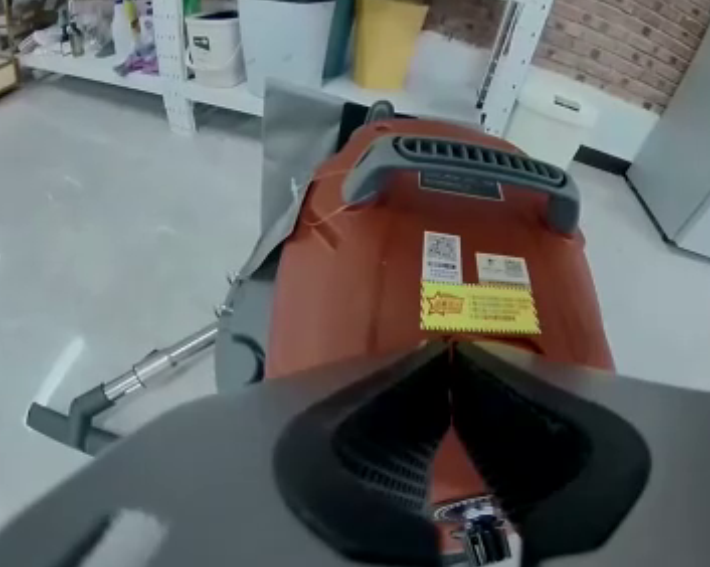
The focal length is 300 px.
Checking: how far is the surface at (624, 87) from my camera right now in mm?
739
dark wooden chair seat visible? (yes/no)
no
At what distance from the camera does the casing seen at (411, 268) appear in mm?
149
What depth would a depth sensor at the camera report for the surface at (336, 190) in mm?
173
